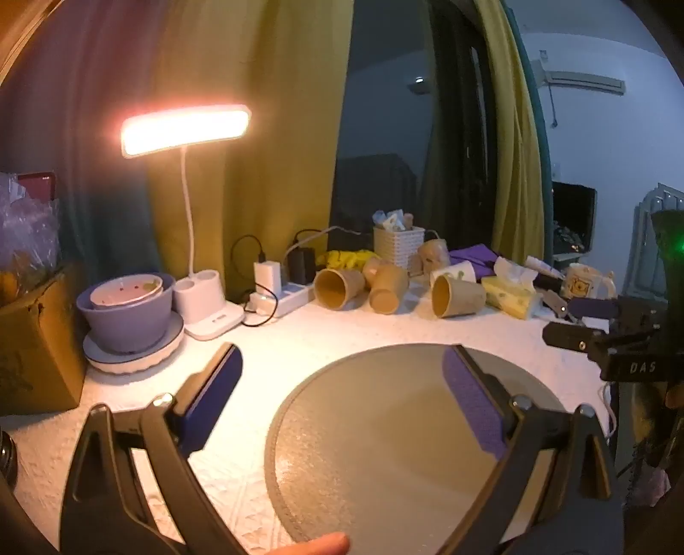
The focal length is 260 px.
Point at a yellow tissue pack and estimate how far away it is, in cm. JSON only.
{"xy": [509, 297], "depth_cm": 41.2}
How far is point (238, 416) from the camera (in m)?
0.219
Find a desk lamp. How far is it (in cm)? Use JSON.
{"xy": [207, 315], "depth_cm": 38.7}
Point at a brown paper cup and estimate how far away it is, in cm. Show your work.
Pixel: (336, 287)
Opposite edges: (314, 288), (361, 290)
Apparent size = √((361 - 314)² + (290 - 288)²) = 47 px
Physical size ≈ 8.9 cm
Distance from the camera = focal length × physical size / apparent size = 260 × 8.9 / 47 = 49.2 cm
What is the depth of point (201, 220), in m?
0.373
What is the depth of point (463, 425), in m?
0.203
